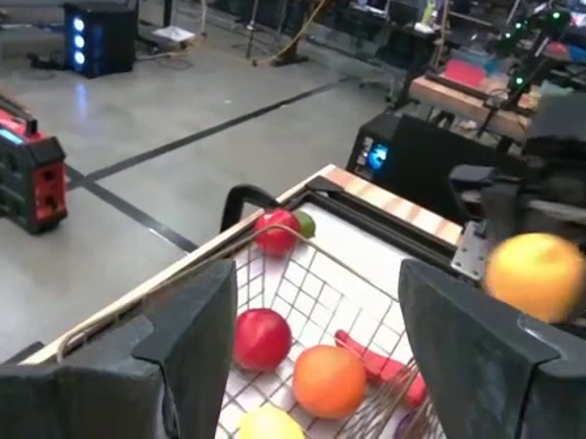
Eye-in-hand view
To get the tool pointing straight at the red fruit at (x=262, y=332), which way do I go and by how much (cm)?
Left by 2.9 cm, down by 22.6 cm
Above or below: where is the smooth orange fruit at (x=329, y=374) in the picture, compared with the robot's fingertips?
Below
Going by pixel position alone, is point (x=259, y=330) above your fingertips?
No
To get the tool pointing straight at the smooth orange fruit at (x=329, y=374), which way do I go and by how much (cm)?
Right by 3.9 cm, down by 24.6 cm
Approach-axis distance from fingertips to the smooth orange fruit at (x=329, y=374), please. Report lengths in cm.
24.5 cm
